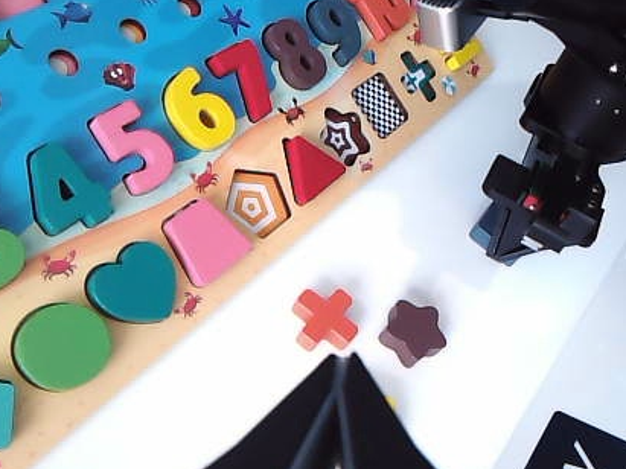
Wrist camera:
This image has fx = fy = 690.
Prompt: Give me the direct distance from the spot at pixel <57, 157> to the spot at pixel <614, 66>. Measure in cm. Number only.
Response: 25.3

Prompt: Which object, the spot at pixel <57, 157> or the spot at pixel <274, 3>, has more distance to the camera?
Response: spot at pixel <274, 3>

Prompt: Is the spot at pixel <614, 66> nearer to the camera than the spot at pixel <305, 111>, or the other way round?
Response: spot at pixel <614, 66>

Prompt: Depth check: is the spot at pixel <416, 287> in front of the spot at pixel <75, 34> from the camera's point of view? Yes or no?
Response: no

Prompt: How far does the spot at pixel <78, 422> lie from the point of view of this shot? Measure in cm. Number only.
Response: 32.1

